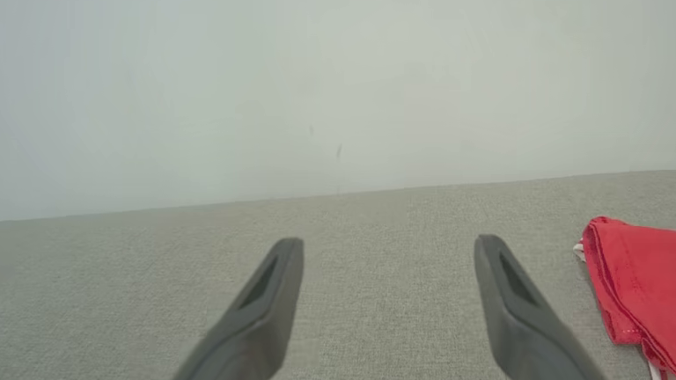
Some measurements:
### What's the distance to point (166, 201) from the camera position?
0.710 meters

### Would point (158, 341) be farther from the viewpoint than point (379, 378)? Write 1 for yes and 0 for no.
1

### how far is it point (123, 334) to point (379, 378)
0.187 meters

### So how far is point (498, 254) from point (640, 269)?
0.211 meters

